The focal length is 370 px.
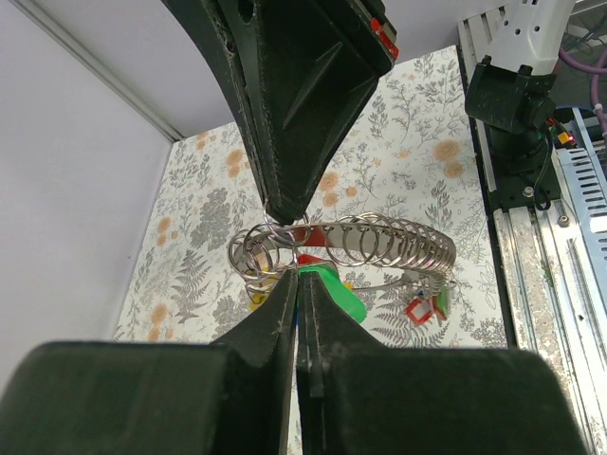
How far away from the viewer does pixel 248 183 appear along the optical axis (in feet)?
2.50

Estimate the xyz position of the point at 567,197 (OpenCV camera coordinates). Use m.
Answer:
(0.333, -0.044, 0.463)

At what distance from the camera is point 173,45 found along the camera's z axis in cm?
77.5

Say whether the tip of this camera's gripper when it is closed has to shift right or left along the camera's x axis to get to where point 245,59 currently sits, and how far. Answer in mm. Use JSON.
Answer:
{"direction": "left", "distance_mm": 20}

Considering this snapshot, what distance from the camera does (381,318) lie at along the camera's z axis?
1.655 ft

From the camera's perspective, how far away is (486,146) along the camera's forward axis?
1.790ft

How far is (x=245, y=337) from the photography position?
7.9 cm

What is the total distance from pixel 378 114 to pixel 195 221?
0.43 meters

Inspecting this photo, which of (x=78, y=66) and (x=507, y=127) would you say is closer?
(x=507, y=127)

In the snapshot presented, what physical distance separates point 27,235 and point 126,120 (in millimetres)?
367

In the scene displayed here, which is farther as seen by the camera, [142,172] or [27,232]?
[142,172]

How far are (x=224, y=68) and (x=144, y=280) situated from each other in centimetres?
71.4

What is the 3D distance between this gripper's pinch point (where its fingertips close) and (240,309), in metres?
0.50

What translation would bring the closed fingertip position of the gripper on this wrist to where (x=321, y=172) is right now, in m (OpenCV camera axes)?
(0.010, -0.044, 0.006)

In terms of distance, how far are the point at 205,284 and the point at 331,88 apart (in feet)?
1.91

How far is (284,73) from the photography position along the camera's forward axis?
0.15 m

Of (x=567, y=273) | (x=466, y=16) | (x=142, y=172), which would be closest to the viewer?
(x=567, y=273)

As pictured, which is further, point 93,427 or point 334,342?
point 334,342

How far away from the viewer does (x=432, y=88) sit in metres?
0.65

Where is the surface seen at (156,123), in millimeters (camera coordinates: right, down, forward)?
(-387, -284, 954)

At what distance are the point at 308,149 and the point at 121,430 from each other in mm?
135

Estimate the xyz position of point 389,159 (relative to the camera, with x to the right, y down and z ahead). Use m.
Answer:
(0.141, -0.123, 0.621)

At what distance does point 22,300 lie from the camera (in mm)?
630

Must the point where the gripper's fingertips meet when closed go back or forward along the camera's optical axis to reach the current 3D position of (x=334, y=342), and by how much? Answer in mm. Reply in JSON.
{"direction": "back", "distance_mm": 72}

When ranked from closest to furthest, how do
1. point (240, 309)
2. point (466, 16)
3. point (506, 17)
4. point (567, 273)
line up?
1. point (506, 17)
2. point (567, 273)
3. point (240, 309)
4. point (466, 16)

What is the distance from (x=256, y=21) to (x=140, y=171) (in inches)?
33.85

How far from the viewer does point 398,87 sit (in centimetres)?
68.8
